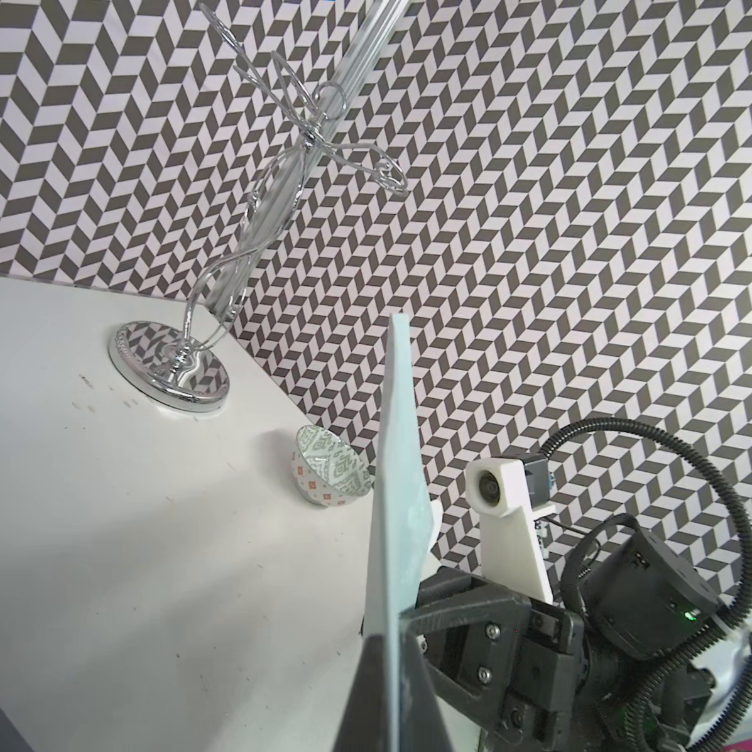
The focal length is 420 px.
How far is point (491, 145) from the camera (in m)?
0.63
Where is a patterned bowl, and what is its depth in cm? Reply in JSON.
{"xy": [318, 477], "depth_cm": 51.3}
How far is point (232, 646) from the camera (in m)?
0.34
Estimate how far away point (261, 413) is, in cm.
62.8
